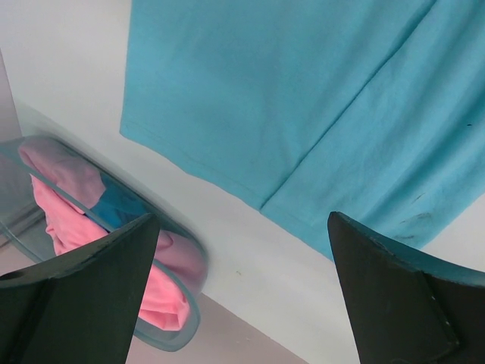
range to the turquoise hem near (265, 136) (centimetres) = 25
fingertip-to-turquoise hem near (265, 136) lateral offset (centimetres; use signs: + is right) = 2
